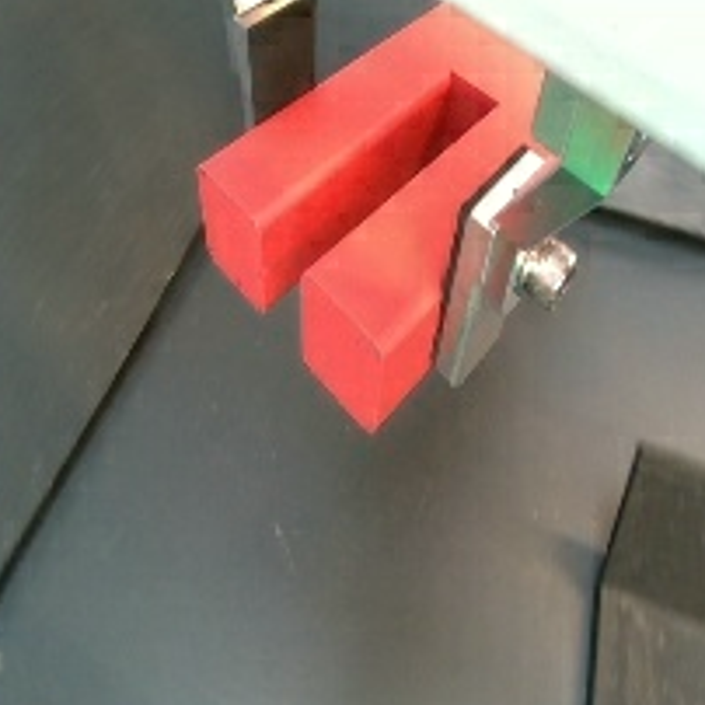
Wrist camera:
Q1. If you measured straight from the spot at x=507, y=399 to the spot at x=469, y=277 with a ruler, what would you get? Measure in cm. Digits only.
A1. 13.2

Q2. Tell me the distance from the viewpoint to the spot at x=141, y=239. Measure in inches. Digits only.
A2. 9.9

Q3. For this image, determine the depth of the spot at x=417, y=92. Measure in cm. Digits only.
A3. 16.8

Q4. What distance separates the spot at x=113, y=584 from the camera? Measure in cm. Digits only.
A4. 20.2

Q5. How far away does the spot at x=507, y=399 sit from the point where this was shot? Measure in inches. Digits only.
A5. 9.5

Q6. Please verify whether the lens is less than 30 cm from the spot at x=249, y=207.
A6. yes

